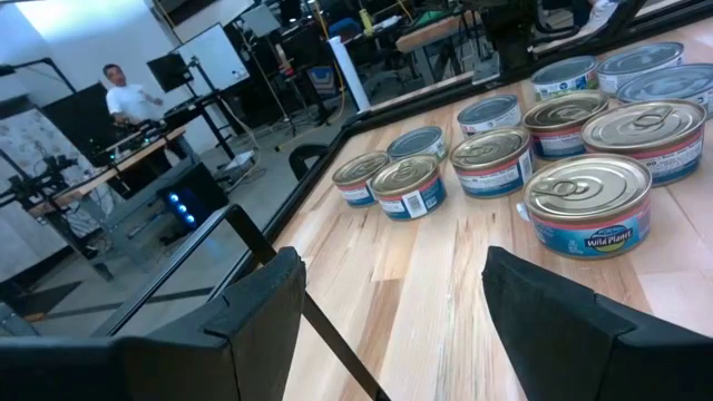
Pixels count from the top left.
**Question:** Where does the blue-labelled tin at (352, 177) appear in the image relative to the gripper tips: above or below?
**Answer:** above

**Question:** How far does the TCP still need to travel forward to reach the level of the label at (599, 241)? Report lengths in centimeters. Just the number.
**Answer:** 13.1

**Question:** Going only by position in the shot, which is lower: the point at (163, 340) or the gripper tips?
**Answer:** the point at (163, 340)

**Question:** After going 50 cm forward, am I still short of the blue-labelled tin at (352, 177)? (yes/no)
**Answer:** no

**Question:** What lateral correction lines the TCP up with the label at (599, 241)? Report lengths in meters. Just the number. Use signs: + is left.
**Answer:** -0.158

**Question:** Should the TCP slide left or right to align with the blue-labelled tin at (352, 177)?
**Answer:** left

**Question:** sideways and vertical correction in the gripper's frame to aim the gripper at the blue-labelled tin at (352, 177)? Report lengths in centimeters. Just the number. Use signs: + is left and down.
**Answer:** 2.1, 7.6

